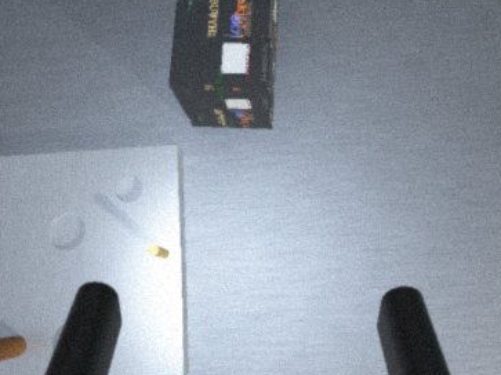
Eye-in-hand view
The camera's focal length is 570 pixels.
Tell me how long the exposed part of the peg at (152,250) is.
1.1 in

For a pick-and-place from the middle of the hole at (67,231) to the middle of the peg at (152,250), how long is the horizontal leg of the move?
2.3 in

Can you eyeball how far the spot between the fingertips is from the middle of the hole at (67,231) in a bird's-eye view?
4.7 in

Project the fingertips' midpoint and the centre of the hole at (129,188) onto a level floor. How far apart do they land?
4.0 in

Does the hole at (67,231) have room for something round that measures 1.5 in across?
no

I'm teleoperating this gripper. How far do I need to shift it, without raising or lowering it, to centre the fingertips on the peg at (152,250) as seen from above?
2.5 in

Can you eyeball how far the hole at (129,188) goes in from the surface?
0.2 in

